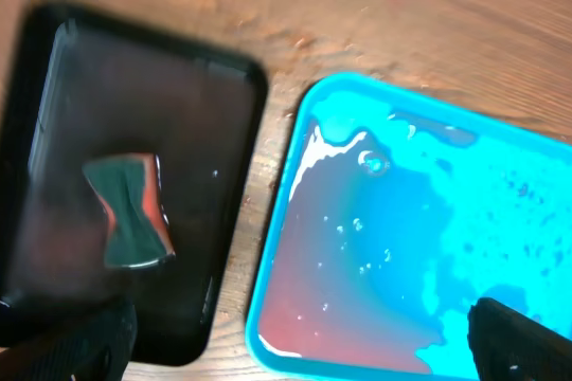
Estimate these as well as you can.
**Question:** Tell me whether the hand should shift up or down, as the wrist camera sees it, to point at the black tray at (124, 89).
**Answer:** Looks like up.

**Question:** Give the depth of the sponge at (122, 175) relative to the camera.
**Answer:** About 27.6 centimetres from the camera.

**Question:** Tell me whether the black tray at (124, 89) is left or right of the end effector.
**Answer:** I'd say left.

**Question:** Teleop check — nudging the hand 10 centimetres forward, would it still be short of the black tray at (124, 89)?
**Answer:** yep

**Question:** Is the sponge at (122, 175) on the gripper's right or left side?
**Answer:** Left for the sponge at (122, 175).

